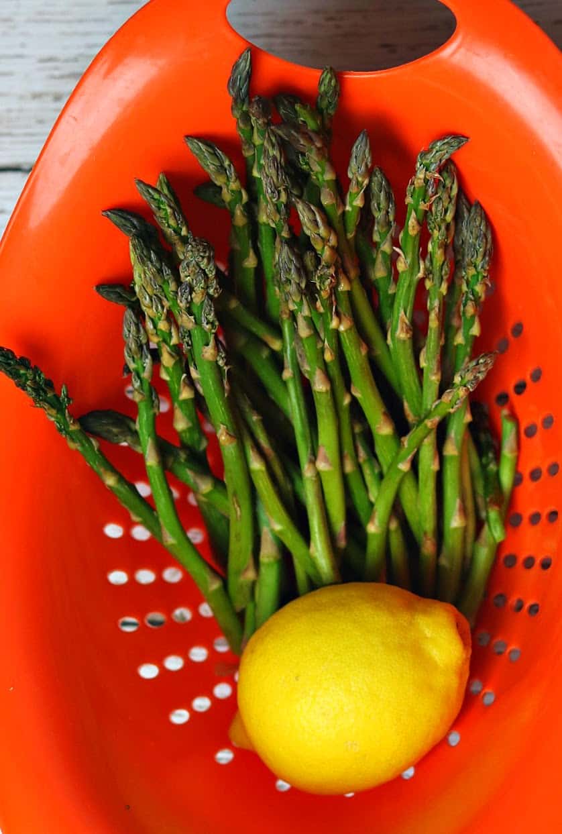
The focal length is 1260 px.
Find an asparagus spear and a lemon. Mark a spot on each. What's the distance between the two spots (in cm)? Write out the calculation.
Asparagus spear: at (434, 363), depth: about 45.3 cm
Lemon: at (351, 686), depth: about 42.1 cm
Difference across the image: about 11.4 cm
Depth difference = 45.3 - 42.1 = 3.2 cm
Total distance = sqrt(difference across the image^2 + depth difference^2) = sqrt(11.4^2 + 3.2^2) = 11.8 cm
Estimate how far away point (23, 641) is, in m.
0.465
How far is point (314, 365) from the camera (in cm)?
44.2
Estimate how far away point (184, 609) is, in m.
0.528
